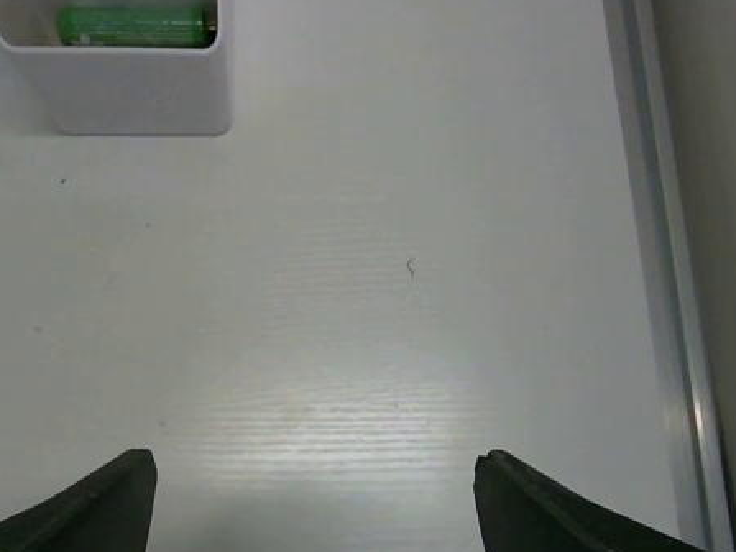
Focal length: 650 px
[request] In a horizontally flipped print of this photo, which half, right or left, should you tell a friend to check for the white compartment box near (96, 91)?
[reply] right
[request] Where would the white compartment box near (96, 91) land, top or bottom, once the image is given a quarter-turn counterclockwise?
[reply] bottom
